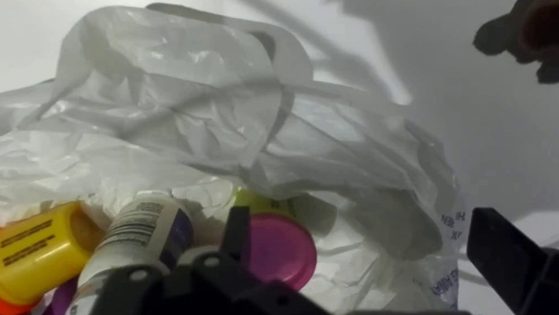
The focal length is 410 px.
Q1. the depth at the spot at pixel 136,111? Round it. Answer in a sentence.
A1. Measured from the camera, the spot at pixel 136,111 is 17 cm away.

Q2. the depth at the spot at pixel 422,3? Round it. Answer in a sentence.
A2. Measured from the camera, the spot at pixel 422,3 is 20 cm away.

Q3. the depth at the spot at pixel 496,248? Round it. Answer in a sentence.
A3. Measured from the camera, the spot at pixel 496,248 is 14 cm away.

Q4. the depth at the spot at pixel 187,152? Round it. Answer in a sentence.
A4. Measured from the camera, the spot at pixel 187,152 is 18 cm away.

